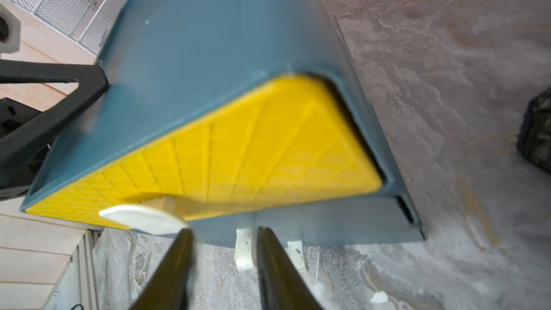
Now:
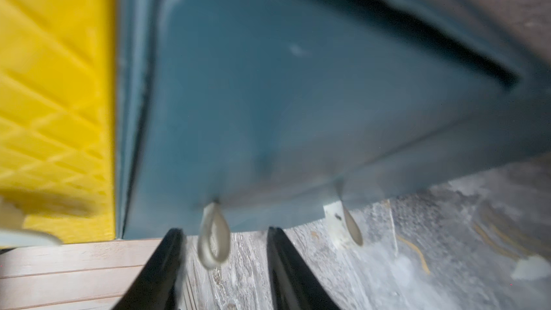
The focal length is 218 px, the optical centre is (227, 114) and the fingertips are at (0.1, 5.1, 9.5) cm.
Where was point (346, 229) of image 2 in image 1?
[303, 260]
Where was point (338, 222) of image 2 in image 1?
[297, 254]
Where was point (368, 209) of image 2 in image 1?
[305, 248]
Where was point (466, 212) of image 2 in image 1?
[359, 263]
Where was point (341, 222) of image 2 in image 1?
[299, 255]
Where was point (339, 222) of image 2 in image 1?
[298, 254]
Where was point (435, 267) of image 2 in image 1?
[335, 291]
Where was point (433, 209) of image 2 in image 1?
[343, 258]
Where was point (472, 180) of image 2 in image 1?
[366, 247]
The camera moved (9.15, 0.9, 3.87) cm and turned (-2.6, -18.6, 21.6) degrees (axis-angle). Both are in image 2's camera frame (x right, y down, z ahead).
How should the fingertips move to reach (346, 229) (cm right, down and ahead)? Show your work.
In image 1: (303, 260)
Lens distortion: small
Without the rotation = (303, 260) rotated by (2.6, 18.6, -21.6) degrees = (453, 219)
Disparity in x = 453 - 346 = 107 px
Pixels from centre = 453 - 227 = 226 px
Depth = (focal length * move right - pixels from centre * move ahead) / disparity = (218 * 9.15 - 226 * 3.87) / 107 = (1994.7 - 874.62) / 107 = 1120.08 / 107 = 10.5 cm
Right of the camera ~ 5.8 cm
Down from the camera ~ 5.1 cm
Offset = (right, down, depth) - fingertips = (5.8, 5.1, 10.5) - (0.1, 5.1, 9.5) = (5.7, 0.0, 1.0) cm
Would the fingertips close on that exact spot? no
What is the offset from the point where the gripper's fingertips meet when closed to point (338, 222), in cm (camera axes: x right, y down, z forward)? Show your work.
In image 1: (297, 254)
Lens distortion: small
Without the rotation = (297, 254) rotated by (2.6, 18.6, -21.6) degrees = (442, 213)
Disparity in x = 442 - 338 = 104 px
Pixels from centre = 442 - 227 = 215 px
Depth = (focal length * move right - pixels from centre * move ahead) / disparity = (218 * 9.15 - 215 * 3.87) / 104 = (1994.7 - 832.05) / 104 = 1162.65 / 104 = 11.2 cm
Right of the camera ~ 5.7 cm
Down from the camera ~ 5.2 cm
Offset = (right, down, depth) - fingertips = (5.7, 5.2, 11.2) - (0.1, 5.1, 9.5) = (5.6, 0.1, 1.7) cm
Would the fingertips close on that exact spot? no
